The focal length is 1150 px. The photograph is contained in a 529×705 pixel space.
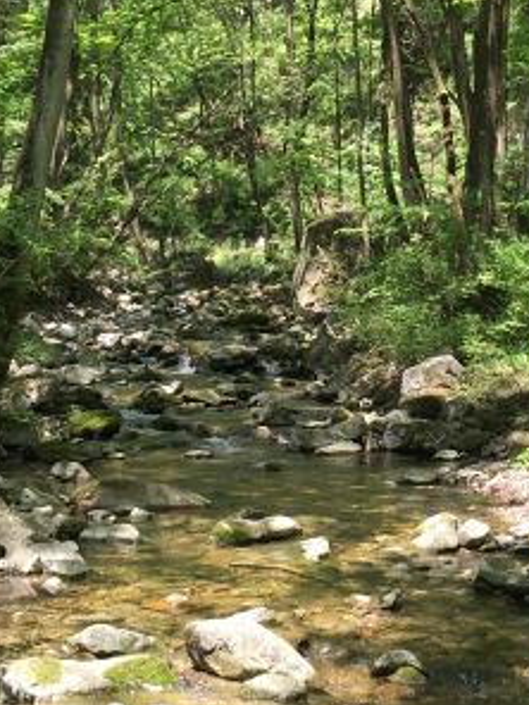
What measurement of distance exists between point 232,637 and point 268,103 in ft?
72.8

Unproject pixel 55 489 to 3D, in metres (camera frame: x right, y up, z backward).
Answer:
(-1.91, -1.23, -11.15)

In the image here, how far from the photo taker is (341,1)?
26.1 metres

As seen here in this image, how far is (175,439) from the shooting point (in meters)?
14.3

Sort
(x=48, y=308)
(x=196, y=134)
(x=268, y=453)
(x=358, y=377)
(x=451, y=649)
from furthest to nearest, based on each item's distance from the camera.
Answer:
1. (x=196, y=134)
2. (x=48, y=308)
3. (x=358, y=377)
4. (x=268, y=453)
5. (x=451, y=649)

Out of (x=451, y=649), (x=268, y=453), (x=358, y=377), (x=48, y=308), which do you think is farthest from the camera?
(x=48, y=308)

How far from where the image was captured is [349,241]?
81.5ft

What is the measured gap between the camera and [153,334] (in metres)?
22.5

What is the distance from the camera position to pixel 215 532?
994 centimetres

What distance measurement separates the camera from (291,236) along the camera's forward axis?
1119 inches

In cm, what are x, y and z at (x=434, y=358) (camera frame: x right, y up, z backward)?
(220, -7, -1491)

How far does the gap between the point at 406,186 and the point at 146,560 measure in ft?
36.5

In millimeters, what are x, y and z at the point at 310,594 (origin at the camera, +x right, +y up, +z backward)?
(339, -1666, -8443)

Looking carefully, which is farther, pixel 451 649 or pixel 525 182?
pixel 525 182

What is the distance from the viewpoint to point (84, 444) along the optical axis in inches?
531

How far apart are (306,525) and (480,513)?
5.17ft

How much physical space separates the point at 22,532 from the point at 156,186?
20.1 m

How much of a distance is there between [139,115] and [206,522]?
873 inches

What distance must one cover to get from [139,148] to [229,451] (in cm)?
1817

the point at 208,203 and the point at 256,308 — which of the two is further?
the point at 208,203

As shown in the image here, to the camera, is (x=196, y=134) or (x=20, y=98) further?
(x=196, y=134)

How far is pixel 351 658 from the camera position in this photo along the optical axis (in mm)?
7262

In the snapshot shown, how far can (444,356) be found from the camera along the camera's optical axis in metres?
14.8
